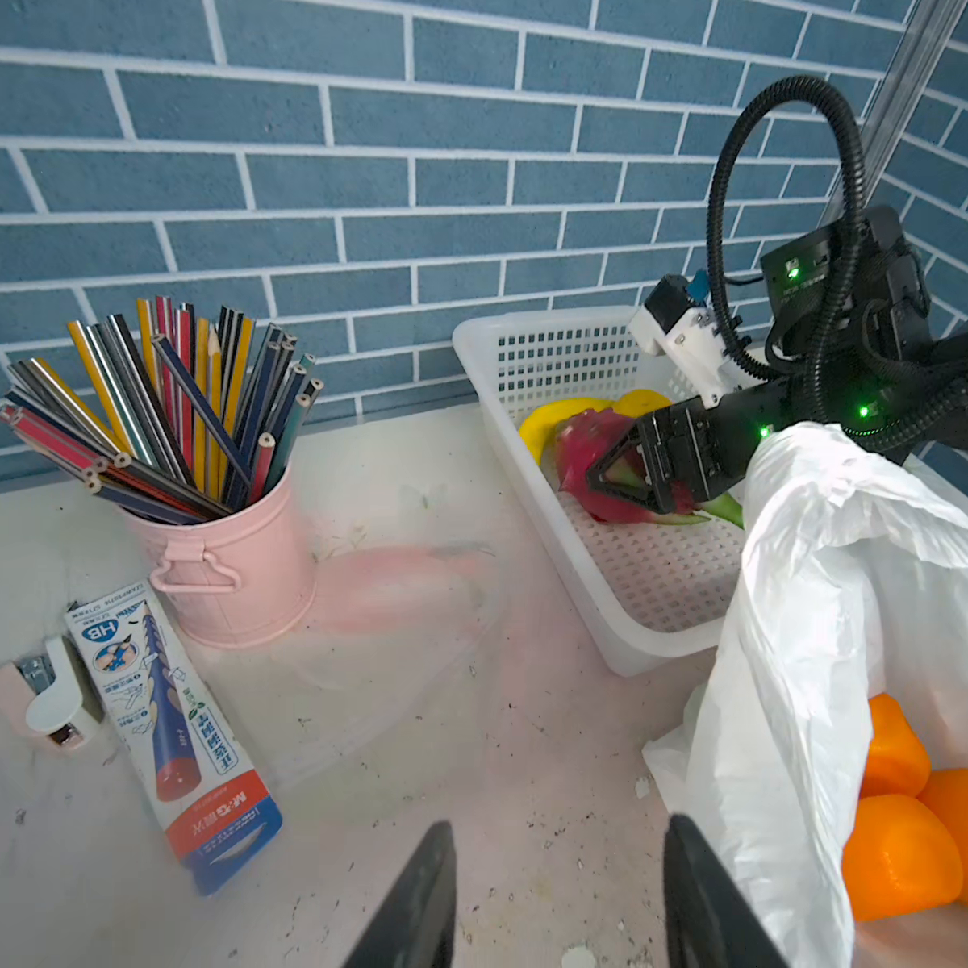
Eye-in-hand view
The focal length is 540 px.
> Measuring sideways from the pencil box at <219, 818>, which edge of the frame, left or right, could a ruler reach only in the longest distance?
right
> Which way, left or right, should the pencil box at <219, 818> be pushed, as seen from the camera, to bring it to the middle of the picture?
right
